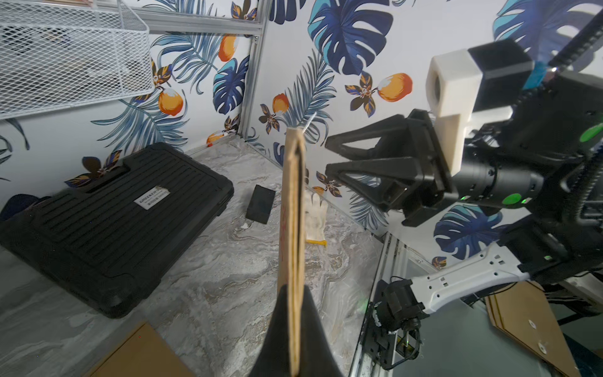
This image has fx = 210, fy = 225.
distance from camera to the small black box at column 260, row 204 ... 65.9 centimeters
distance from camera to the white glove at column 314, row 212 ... 75.1 centimeters
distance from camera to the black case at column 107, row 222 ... 43.2 centimeters
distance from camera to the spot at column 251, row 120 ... 94.7 centimeters
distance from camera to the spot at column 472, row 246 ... 66.0 centimeters
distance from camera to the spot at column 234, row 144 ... 88.5 centimeters
